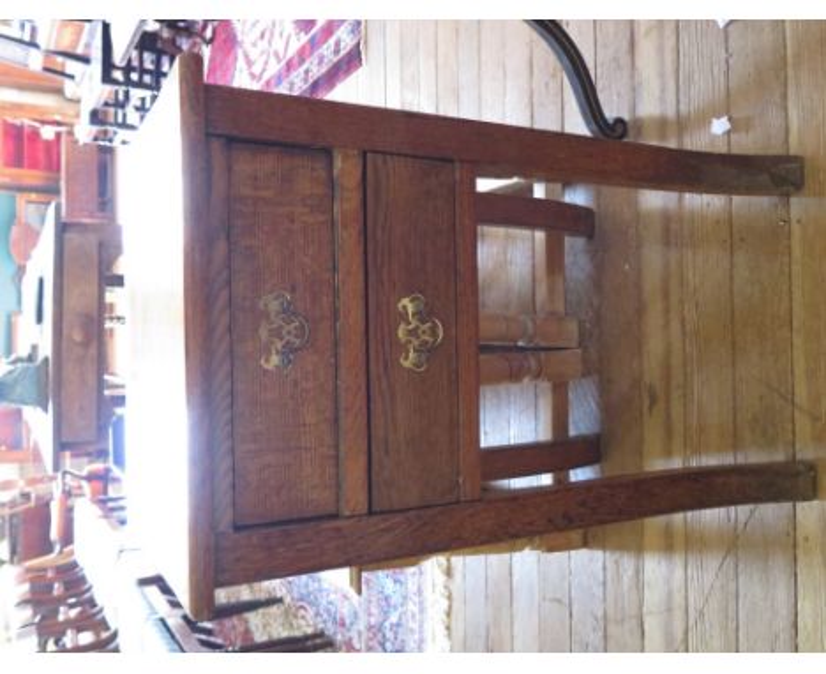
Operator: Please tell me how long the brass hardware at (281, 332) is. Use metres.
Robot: approximately 0.08 m
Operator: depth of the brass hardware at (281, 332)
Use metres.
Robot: approximately 1.21 m
